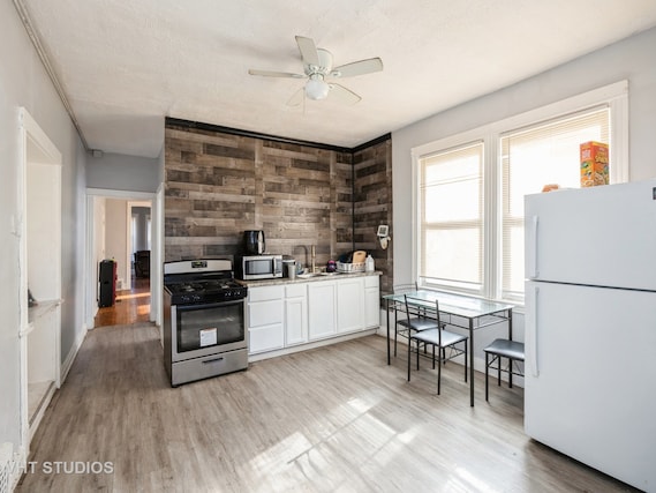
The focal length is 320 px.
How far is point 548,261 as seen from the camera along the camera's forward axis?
2.18 metres

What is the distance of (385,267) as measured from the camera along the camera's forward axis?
4.54 m

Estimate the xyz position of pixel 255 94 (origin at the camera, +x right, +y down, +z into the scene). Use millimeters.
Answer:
(-713, -1485, 3142)

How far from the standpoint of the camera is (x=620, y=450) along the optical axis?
72.7 inches

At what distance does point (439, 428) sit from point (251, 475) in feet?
4.43

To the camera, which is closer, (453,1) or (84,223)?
(453,1)

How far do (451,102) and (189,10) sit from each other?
2624 mm

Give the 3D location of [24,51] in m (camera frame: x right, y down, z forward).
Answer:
(-1.98, -1.27, 2.05)

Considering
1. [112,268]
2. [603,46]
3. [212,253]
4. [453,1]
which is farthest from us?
[112,268]

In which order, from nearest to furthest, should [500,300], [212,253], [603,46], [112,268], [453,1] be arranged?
[453,1], [603,46], [500,300], [212,253], [112,268]

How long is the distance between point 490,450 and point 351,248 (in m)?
3.34

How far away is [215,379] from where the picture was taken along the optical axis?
319 centimetres

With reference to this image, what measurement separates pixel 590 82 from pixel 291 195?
3.29m

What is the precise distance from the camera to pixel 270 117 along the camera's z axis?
3.75 m

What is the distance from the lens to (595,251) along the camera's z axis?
196 cm

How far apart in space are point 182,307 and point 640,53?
13.6 ft

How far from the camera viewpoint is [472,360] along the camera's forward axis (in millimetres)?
2499

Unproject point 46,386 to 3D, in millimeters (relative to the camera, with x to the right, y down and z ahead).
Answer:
(-2481, 1228, 2780)

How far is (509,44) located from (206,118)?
9.98 feet

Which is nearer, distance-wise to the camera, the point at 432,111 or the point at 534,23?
the point at 534,23

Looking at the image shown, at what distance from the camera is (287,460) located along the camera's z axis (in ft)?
6.72

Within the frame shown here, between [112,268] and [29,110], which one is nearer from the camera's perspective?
[29,110]

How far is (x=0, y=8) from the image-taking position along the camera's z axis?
1.66 m
